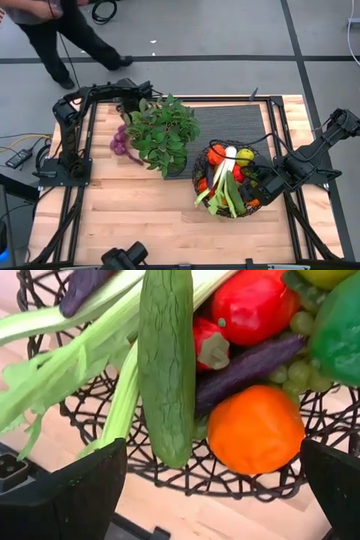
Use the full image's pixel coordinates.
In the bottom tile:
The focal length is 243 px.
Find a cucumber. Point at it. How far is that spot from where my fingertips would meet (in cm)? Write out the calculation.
Where the fingertips would meet: at (218, 447), depth ≈ 10.9 cm
Cucumber: at (166, 368), depth ≈ 16.0 cm
Ahead = object depth − fingertip depth = 16.0 − 10.9 = 5.1 cm
Right of the fingertips ≈ -2.9 cm
Down from the fingertips ≈ -4.4 cm
Total distance = √(ahead² + right² + down²) = √(5.1² + (-2.9)² + (-4.4)²) = 7.3 cm
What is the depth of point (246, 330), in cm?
18.1
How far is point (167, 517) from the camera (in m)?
0.34
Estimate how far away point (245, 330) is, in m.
0.18
